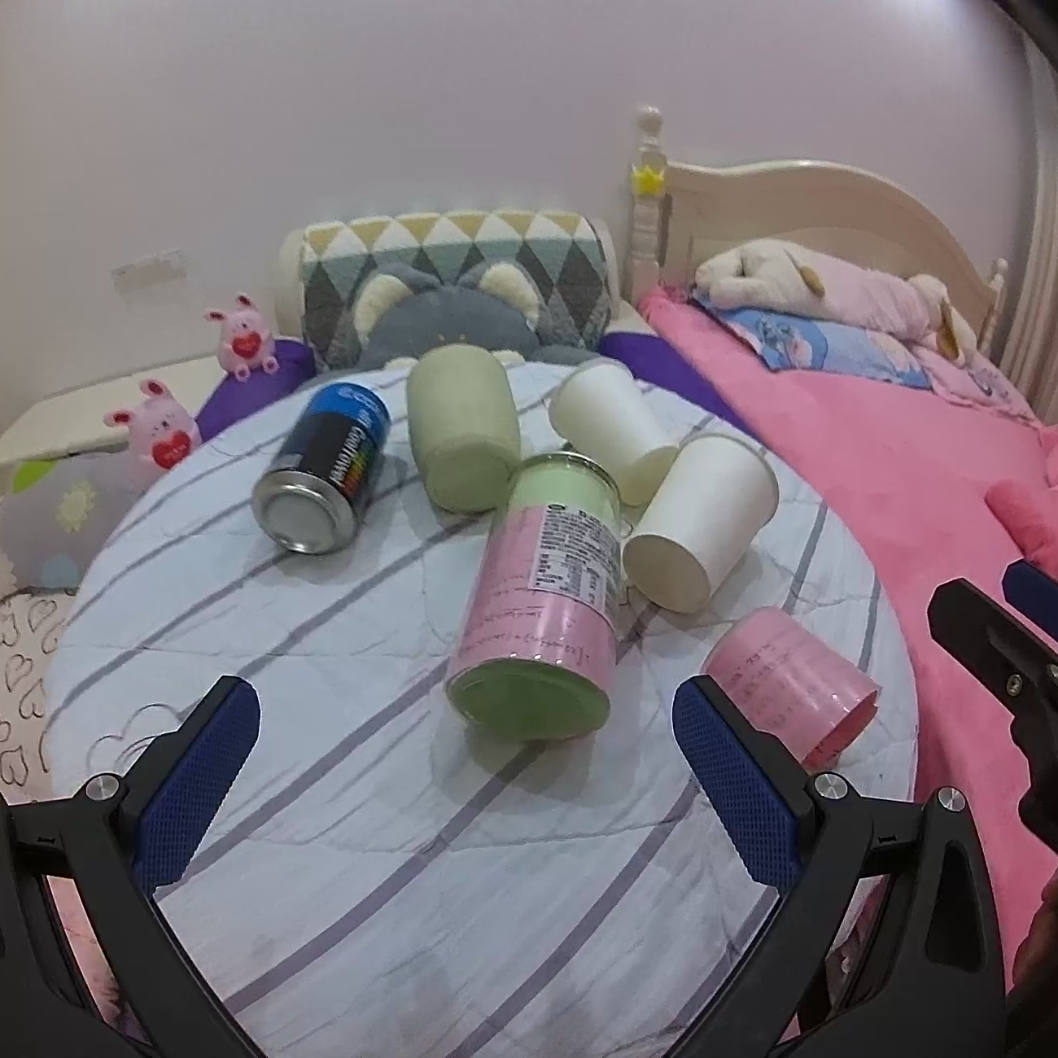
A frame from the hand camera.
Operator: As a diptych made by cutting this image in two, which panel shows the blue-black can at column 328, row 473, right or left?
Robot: Left
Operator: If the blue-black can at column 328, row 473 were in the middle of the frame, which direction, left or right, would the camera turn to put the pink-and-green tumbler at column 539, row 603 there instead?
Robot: Right
